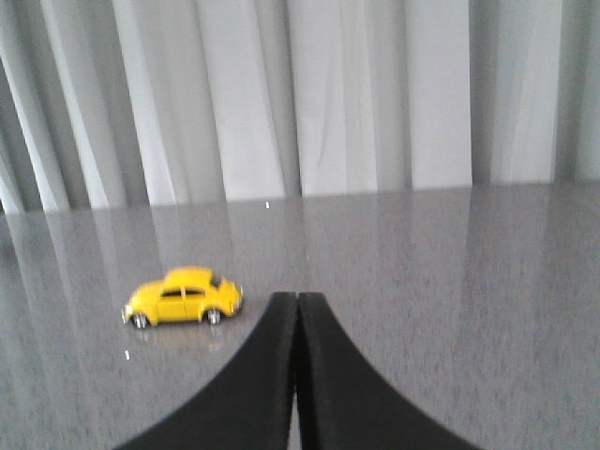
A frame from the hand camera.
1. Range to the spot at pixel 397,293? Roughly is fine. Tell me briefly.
The z-distance from the camera to the spot at pixel 397,293 is 45 centimetres.
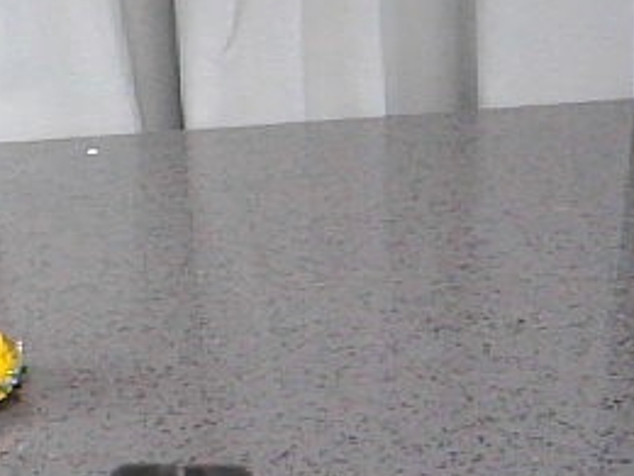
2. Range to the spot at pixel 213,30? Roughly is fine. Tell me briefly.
The z-distance from the camera to the spot at pixel 213,30 is 73 centimetres.
